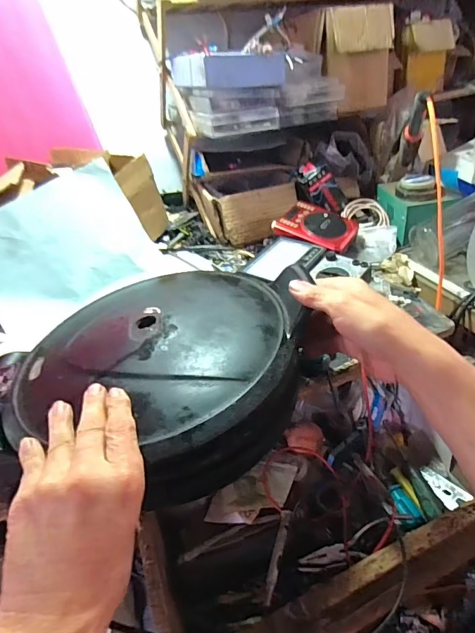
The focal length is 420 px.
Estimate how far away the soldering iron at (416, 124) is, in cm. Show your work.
Opposite edges: (422, 92), (404, 167)
True span parallel to the image plane ~ 11.7 cm
Apparent span = sqrt((422 - 404)**2 + (167 - 92)**2) = 77 px
Distance from the camera = focal length * true span / apparent span = 420 * 11.7 / 77 = 63.8 cm
